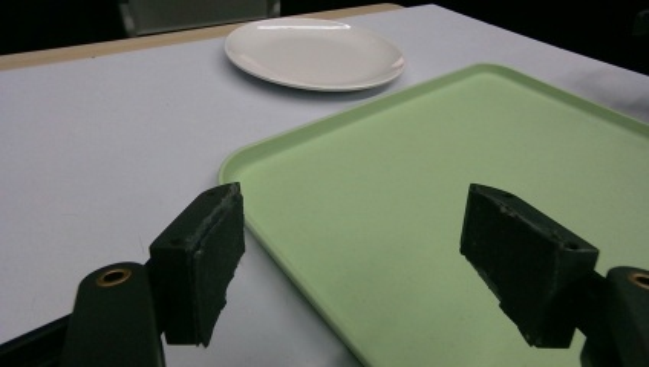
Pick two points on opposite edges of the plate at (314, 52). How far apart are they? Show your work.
Actual size ~ 20.0 cm
Edge pixels: (224, 47), (402, 61)
Size in pixels = sqrt((402 - 224)**2 + (61 - 47)**2) = 179 px
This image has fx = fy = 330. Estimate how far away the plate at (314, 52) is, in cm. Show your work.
Distance = focal length * actual size / size in pixels = 330 * 20.0 / 179 = 36.9 cm
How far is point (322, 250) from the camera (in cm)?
19.5
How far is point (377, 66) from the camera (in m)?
0.387
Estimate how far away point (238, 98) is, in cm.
31.5
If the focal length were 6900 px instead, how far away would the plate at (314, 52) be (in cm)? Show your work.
Distance = focal length * actual size / size in pixels = 6900 * 20.0 / 179 = 770.9 cm
